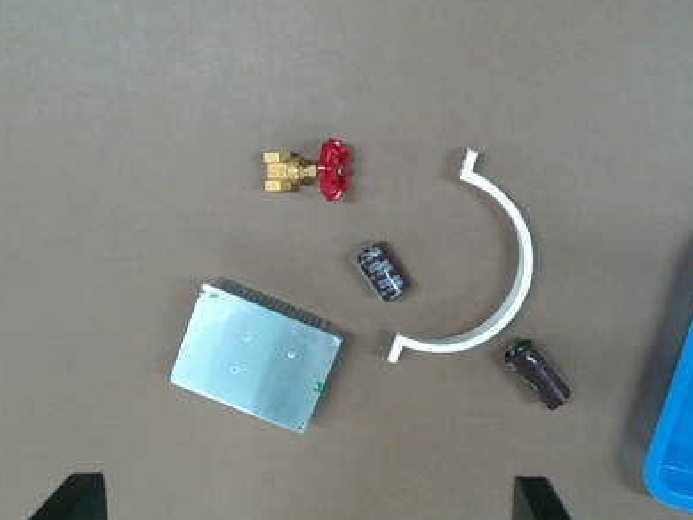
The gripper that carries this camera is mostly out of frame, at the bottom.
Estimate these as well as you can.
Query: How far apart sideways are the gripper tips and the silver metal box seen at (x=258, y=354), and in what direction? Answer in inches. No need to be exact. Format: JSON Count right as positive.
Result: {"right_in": -3}
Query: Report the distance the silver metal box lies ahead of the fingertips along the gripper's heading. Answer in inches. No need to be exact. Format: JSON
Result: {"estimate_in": 17}
